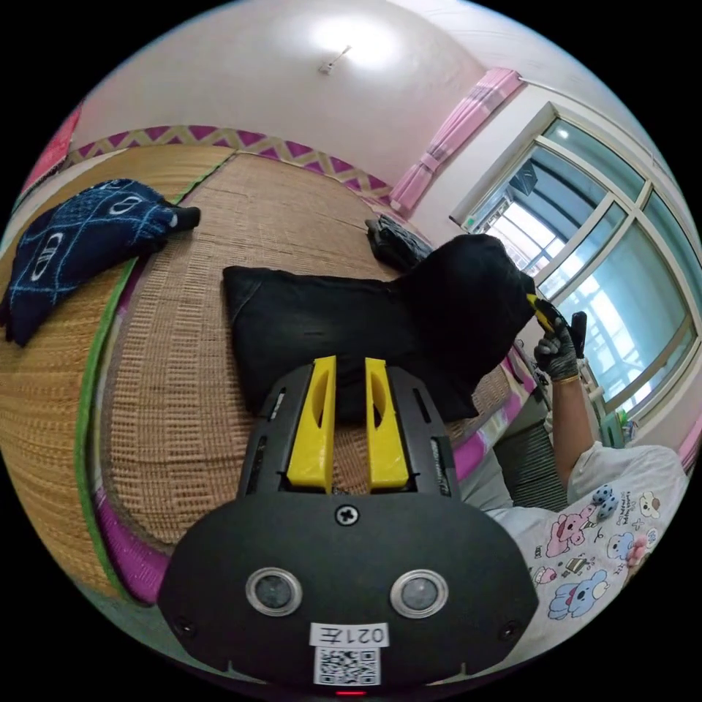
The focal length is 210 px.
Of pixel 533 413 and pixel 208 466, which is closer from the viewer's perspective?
pixel 208 466

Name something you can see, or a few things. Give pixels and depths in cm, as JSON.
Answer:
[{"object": "black denim jeans", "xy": [351, 336], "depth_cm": 32.1}]

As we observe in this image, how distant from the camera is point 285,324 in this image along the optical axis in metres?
0.26

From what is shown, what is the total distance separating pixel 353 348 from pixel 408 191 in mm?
2040

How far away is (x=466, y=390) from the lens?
395mm

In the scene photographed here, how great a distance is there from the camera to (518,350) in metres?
1.03

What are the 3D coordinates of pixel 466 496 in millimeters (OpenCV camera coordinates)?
(320, 402, 457)

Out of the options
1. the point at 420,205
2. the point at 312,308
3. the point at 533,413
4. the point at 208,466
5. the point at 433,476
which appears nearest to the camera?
the point at 433,476

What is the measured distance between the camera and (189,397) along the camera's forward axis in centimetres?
17.3

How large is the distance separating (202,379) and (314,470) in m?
0.20

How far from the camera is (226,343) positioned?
0.764 ft

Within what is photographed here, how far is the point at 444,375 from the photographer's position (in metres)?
0.39

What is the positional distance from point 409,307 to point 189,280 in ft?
1.45

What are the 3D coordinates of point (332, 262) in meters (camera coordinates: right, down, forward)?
(-0.055, -0.222, 0.466)

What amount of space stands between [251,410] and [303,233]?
48.6 centimetres

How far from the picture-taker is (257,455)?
0.07 m

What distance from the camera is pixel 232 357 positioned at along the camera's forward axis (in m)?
0.23

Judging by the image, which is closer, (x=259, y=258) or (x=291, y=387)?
(x=291, y=387)
